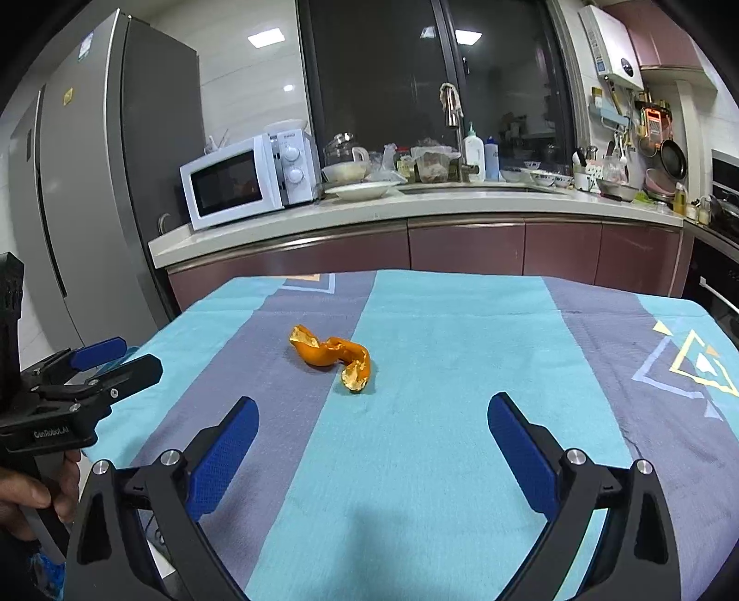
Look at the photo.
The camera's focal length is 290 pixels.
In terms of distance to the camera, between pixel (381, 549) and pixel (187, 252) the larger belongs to pixel (187, 252).
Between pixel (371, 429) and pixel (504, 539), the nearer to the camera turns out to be pixel (504, 539).
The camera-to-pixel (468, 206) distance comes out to 64.2 centimetres.
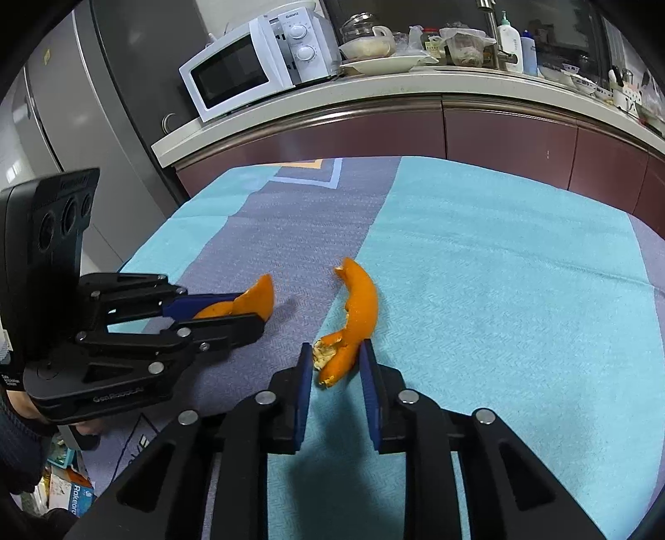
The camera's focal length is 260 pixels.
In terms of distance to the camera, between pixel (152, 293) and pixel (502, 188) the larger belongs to pixel (502, 188).
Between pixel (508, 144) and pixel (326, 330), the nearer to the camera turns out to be pixel (326, 330).
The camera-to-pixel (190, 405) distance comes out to 13.4 centimetres.
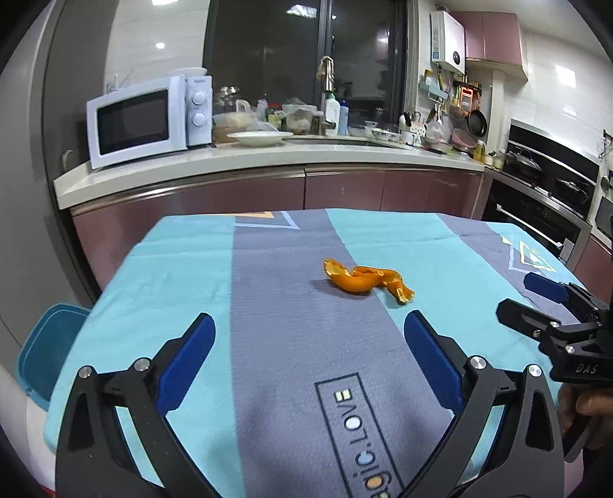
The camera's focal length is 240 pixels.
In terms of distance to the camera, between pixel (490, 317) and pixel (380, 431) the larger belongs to pixel (490, 317).
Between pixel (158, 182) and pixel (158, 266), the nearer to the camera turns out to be pixel (158, 266).
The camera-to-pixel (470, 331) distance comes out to 21.9 centimetres.
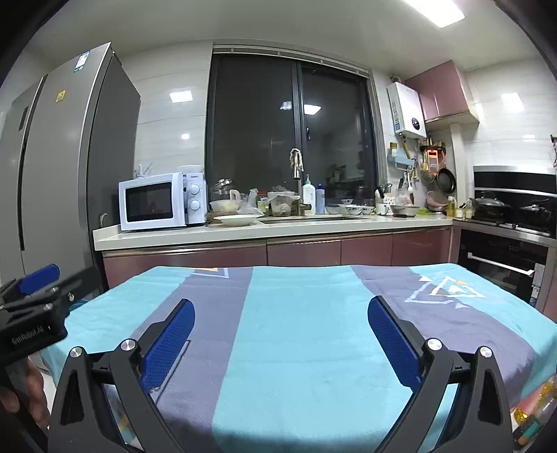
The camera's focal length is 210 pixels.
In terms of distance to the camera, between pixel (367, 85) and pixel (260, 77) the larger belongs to pixel (367, 85).
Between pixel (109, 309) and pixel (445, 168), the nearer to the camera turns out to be pixel (109, 309).
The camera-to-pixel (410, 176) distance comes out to 162.3 centimetres.
